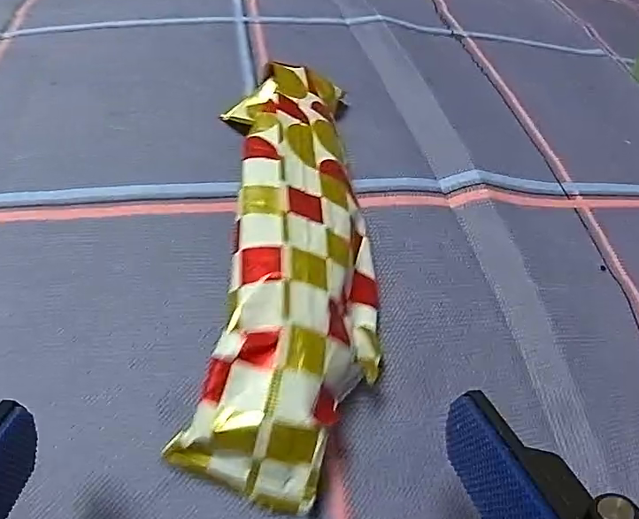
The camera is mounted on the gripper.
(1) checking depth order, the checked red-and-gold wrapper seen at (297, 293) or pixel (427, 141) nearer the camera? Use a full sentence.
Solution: Comparing the checked red-and-gold wrapper seen at (297, 293) with pixel (427, 141), the nearer to the camera is the checked red-and-gold wrapper seen at (297, 293).
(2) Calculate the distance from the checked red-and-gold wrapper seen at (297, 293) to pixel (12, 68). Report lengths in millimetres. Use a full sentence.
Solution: As the crow flies, the checked red-and-gold wrapper seen at (297, 293) to pixel (12, 68) is 232 millimetres.
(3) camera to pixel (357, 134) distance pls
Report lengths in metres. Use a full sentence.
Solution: The estimated depth of pixel (357, 134) from the camera is 0.251 metres.
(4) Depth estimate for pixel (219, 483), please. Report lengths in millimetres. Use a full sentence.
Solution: Pixel (219, 483) has a depth from the camera of 139 millimetres.
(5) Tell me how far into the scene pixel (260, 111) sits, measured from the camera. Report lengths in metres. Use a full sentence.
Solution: Pixel (260, 111) lies at roughly 0.196 metres from the camera.
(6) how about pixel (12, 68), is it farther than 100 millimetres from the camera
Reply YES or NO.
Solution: YES
